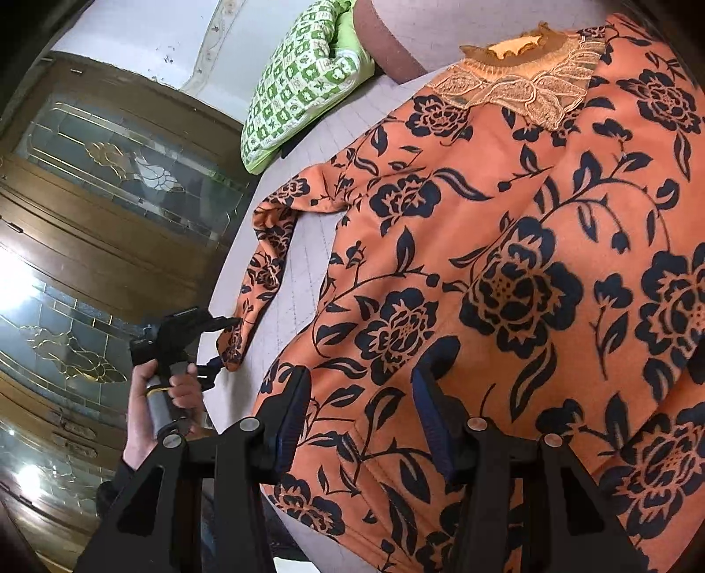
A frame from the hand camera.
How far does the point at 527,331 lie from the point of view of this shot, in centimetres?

10.9

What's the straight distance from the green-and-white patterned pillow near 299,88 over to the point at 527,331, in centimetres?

58.8

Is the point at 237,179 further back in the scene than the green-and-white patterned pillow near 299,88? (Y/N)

Y.

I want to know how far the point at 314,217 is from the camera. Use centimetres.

36.3

